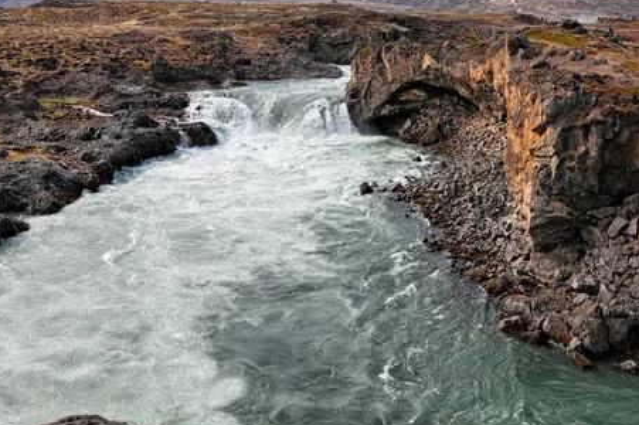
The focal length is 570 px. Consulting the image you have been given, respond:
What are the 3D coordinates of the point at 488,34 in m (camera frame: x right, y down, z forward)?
(22.81, -24.05, 76.00)

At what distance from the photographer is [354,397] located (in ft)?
62.8

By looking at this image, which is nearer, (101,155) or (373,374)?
(373,374)

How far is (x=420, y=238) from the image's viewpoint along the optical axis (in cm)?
3050

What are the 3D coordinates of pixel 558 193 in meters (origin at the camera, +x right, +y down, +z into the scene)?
(10.35, -0.83, 24.36)

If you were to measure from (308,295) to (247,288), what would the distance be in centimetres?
289

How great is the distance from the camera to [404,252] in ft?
95.4

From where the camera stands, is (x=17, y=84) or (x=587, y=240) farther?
(x=17, y=84)

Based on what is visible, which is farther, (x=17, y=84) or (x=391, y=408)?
(x=17, y=84)

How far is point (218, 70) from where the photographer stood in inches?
2889

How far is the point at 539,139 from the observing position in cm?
2565

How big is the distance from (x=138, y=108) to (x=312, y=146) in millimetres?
18225

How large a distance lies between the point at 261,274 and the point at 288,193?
1210 centimetres

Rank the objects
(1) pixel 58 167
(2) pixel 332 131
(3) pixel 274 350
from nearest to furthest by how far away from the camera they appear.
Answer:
(3) pixel 274 350
(1) pixel 58 167
(2) pixel 332 131

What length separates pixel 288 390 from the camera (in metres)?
19.7

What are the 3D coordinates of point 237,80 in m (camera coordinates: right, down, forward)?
(-10.41, -16.84, 72.83)

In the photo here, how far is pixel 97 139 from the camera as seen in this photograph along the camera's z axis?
47125 mm

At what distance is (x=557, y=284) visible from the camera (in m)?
23.1

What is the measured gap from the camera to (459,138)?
44399 mm

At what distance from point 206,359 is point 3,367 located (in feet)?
23.0

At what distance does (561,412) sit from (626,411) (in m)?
1.94

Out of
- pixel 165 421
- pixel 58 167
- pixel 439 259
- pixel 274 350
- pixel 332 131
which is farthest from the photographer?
pixel 332 131

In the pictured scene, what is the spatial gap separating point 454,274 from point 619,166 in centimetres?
849
